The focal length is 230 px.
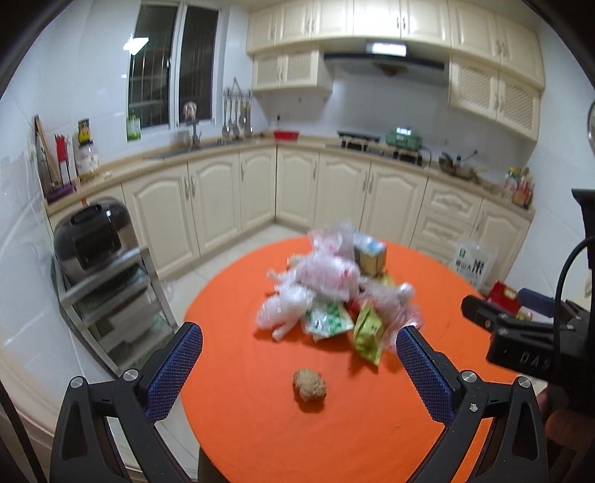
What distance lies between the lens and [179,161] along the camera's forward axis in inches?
44.40

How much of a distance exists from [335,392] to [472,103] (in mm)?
2058

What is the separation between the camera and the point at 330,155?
70.30 inches

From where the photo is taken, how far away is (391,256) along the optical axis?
64.0cm

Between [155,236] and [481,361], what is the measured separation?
149.5cm

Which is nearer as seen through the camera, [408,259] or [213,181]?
[408,259]

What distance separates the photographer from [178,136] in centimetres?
147.4

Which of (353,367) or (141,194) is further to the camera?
(141,194)

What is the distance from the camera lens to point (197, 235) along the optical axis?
4.751 feet

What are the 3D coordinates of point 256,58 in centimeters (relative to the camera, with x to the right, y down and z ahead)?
(-44.5, -210.1, 177.9)

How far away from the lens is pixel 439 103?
4.844 feet

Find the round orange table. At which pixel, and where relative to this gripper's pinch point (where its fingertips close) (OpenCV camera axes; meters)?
(260, 427), offset (-0.053, 0.200, 0.135)

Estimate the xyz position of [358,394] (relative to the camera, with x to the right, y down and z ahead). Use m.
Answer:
(0.093, 0.211, 0.315)

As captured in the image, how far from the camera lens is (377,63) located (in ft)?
4.216

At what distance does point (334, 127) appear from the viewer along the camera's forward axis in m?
2.132

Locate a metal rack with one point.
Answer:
(111, 297)

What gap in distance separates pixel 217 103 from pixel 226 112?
0.430 ft

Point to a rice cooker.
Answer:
[91, 233]

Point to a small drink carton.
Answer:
(369,255)

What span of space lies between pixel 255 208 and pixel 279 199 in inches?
17.30
